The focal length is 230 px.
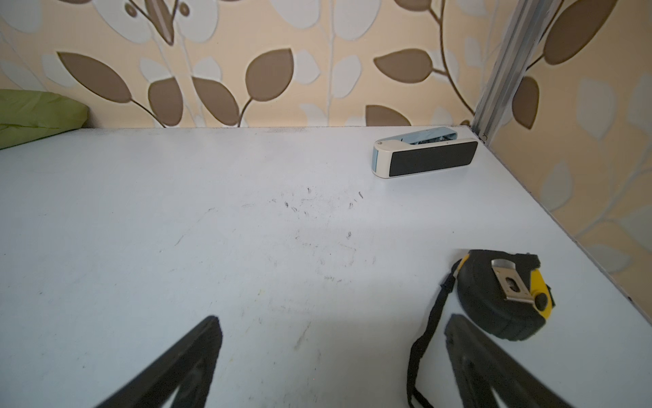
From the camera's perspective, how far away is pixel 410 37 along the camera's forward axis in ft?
1.361

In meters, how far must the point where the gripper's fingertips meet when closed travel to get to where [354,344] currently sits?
0.101

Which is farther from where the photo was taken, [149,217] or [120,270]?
[149,217]

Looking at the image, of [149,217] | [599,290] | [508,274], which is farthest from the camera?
[149,217]

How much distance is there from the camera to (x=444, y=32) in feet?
1.340

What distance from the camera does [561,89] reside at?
1.020ft

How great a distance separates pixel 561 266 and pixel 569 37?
0.282 metres

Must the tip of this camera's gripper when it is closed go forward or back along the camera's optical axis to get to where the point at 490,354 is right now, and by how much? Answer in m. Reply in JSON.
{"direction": "back", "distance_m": 0.025}

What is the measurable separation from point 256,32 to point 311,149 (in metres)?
0.218

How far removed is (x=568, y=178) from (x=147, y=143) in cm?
66.9

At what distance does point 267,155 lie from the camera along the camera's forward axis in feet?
1.249

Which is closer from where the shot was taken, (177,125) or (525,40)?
(525,40)

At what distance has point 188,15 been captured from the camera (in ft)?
1.247

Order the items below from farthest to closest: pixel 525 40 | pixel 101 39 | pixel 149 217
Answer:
pixel 101 39 → pixel 525 40 → pixel 149 217

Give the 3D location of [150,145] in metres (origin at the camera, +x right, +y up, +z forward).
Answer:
(-0.331, 0.089, 0.410)

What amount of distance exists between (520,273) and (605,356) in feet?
0.251

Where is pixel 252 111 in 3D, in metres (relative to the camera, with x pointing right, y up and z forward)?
(-0.171, 0.172, 0.480)

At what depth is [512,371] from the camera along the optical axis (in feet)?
0.208

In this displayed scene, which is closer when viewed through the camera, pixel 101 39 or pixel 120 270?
pixel 120 270

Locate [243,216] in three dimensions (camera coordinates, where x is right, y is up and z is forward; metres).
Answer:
(-0.111, -0.020, 0.279)

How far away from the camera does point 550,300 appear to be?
172 mm

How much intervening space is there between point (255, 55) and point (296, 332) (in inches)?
17.18

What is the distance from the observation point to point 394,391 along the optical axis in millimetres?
157

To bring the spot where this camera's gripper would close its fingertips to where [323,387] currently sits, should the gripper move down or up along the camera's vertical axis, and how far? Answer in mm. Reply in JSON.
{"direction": "down", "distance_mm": 73}

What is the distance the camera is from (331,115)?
19.34 inches

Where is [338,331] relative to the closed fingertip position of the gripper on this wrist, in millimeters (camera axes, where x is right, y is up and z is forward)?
(4, -50, 90)

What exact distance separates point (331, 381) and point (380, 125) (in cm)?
44.7
